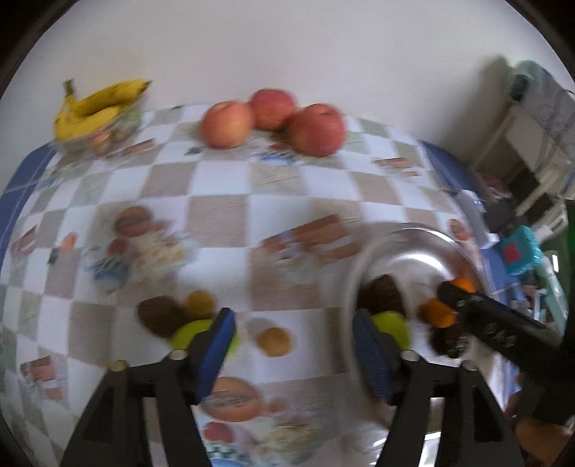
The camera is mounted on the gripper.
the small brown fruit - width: 0.026 meters.
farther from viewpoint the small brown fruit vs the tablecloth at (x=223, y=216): The tablecloth.
